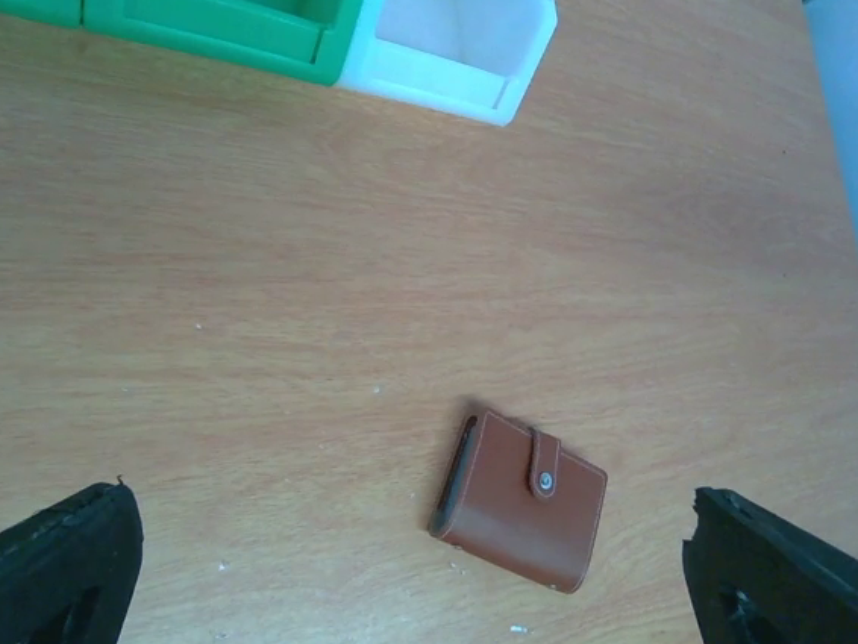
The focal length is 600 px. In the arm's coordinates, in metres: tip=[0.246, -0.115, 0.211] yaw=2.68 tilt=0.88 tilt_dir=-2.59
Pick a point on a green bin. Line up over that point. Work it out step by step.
Green bin: at (228, 21)
Where the gripper would land: (166, 484)
Error right in the picture ≈ -0.004 m
Error up in the picture ≈ 0.210 m
Picture right, in the arm's axes = (cos(yaw), sin(yaw)) = (cos(2.68), sin(2.68)) = (-0.895, 0.445)
Picture up, in the arm's axes = (-sin(yaw), cos(yaw)) = (-0.445, -0.895)
Move = error right × picture right + error up × picture up = -0.004 × (-0.895, 0.445) + 0.210 × (-0.445, -0.895) = (-0.090, -0.190) m
New position = tip + move = (0.246, -0.115) + (-0.090, -0.190) = (0.156, -0.305) m
Length of the move = √((-0.090)² + (-0.190)²) = 0.210 m
Lined up before moving (within 0.02 m)? 0.210 ≥ 0.02, so no
